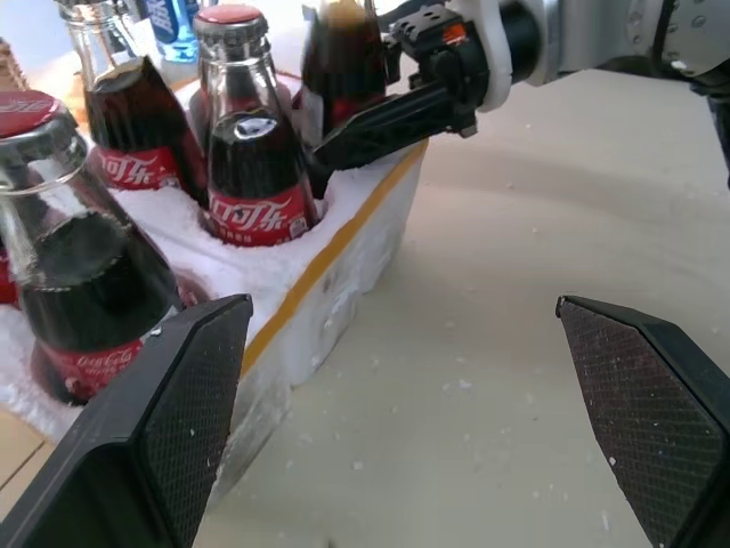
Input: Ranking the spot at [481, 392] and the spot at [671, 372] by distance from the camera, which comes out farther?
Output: The spot at [481, 392]
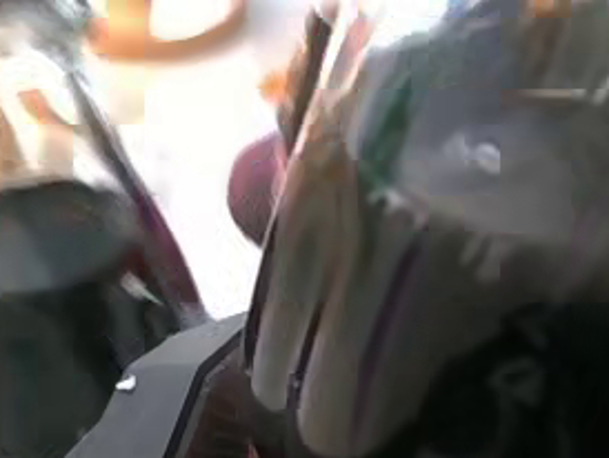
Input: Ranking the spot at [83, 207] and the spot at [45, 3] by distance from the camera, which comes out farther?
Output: The spot at [83, 207]
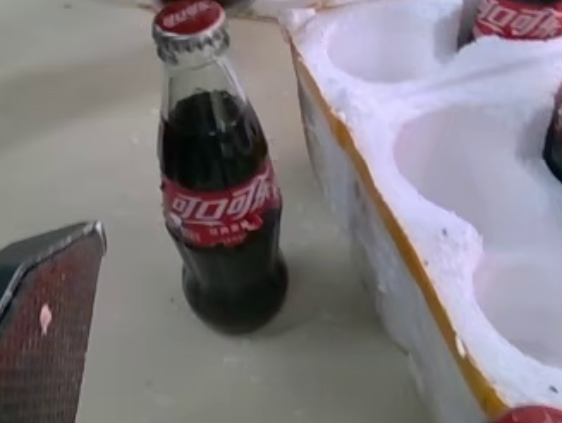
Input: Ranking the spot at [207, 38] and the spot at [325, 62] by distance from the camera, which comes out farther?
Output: The spot at [325, 62]
